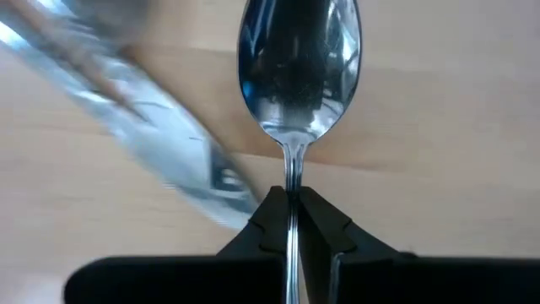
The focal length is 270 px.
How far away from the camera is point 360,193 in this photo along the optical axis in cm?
13.9

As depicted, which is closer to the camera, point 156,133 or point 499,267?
point 499,267

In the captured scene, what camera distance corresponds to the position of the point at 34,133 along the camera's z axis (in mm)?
158

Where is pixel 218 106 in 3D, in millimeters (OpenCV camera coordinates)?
(-27, -23, 140)

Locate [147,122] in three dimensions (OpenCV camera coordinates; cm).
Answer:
(-6.5, -1.5, 14.3)

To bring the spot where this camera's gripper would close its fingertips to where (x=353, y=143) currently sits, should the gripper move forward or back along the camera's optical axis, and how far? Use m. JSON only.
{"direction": "forward", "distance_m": 0.025}

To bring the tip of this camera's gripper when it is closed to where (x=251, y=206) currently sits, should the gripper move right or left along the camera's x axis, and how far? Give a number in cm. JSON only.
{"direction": "left", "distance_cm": 2.0}

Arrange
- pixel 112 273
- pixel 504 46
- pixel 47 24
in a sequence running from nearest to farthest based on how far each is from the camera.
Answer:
pixel 112 273 → pixel 504 46 → pixel 47 24

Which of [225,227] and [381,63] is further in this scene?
[225,227]

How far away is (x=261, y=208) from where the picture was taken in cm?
8.0

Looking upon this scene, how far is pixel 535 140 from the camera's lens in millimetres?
123

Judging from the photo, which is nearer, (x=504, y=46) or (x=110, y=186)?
(x=504, y=46)

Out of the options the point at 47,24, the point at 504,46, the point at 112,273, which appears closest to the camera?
the point at 112,273

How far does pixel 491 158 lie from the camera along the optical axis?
0.127 m

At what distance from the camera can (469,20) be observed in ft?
0.386

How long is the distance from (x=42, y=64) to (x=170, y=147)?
83 mm

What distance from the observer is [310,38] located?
0.093 m

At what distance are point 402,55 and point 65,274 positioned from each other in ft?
0.773

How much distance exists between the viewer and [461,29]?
119 mm

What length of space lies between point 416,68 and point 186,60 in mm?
110

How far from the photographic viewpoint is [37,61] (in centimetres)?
14.6

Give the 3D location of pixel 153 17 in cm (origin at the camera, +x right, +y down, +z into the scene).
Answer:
(-5.8, -6.7, 13.6)

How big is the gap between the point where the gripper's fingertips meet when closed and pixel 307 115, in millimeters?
33

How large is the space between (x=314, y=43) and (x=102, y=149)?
131 millimetres

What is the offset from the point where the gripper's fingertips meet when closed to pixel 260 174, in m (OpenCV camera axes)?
(-0.016, -0.006, 0.035)

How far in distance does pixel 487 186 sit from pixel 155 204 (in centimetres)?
17.2
